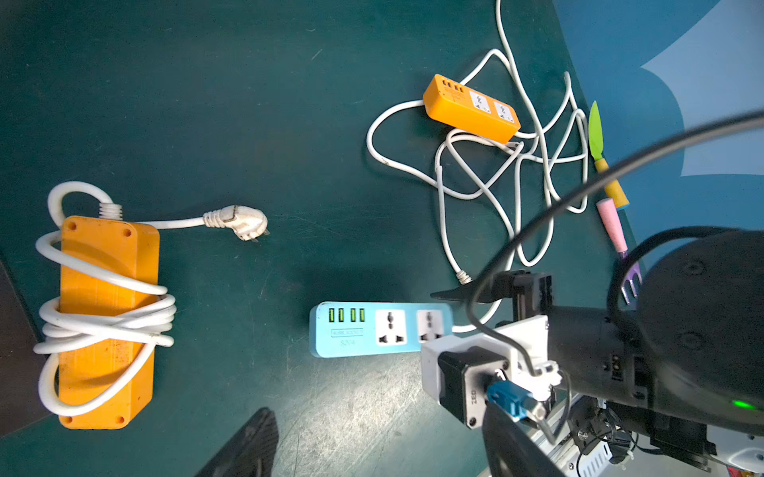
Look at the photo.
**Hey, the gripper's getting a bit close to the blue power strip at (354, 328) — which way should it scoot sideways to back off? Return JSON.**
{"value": "right"}

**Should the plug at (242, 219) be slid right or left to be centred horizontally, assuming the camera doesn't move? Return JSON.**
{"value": "right"}

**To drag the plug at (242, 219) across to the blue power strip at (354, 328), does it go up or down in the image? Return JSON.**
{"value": "down"}

